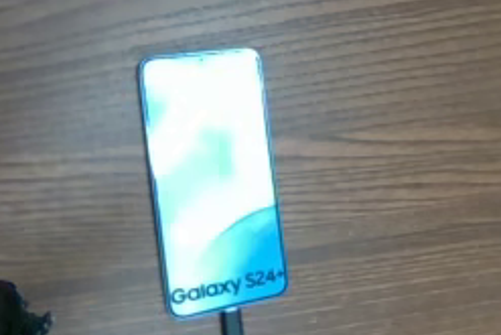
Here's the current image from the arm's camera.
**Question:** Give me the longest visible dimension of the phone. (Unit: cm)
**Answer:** ~15.7 centimeters

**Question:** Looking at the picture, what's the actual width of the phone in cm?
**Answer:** ~7.3 centimeters

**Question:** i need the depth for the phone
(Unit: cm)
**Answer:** ~40.8 centimeters

